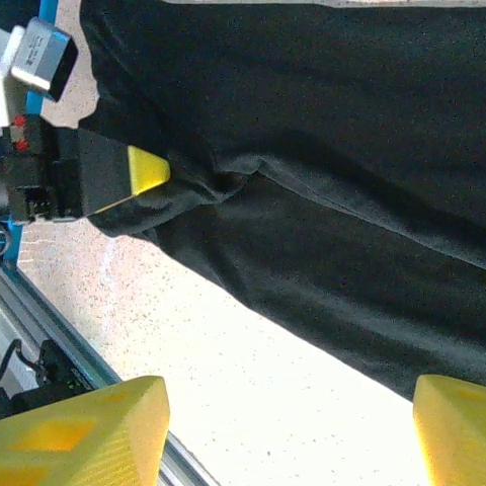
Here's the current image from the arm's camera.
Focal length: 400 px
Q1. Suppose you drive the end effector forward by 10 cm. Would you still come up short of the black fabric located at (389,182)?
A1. Yes

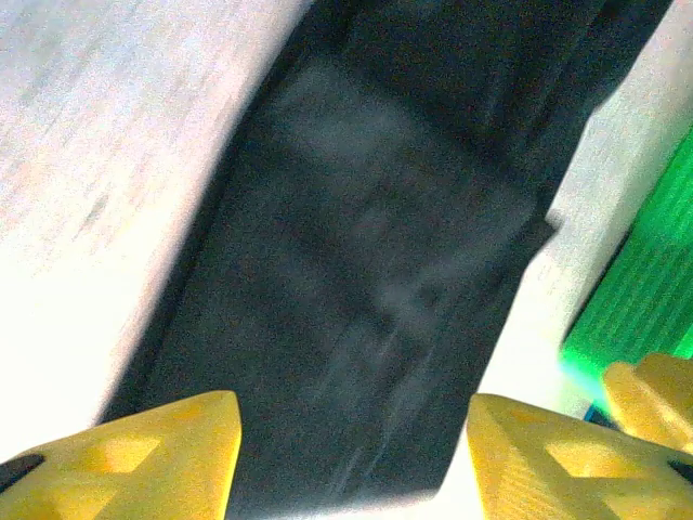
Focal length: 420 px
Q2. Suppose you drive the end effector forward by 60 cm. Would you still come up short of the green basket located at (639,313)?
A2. No

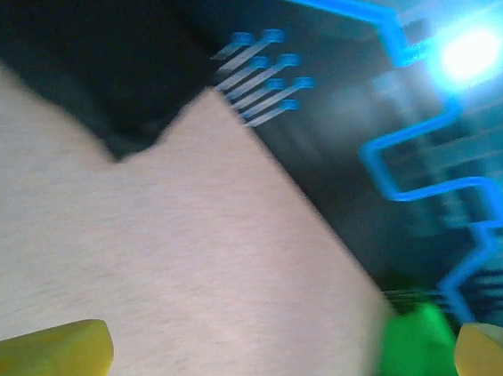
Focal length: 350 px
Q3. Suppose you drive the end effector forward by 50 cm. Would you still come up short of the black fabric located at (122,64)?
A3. No

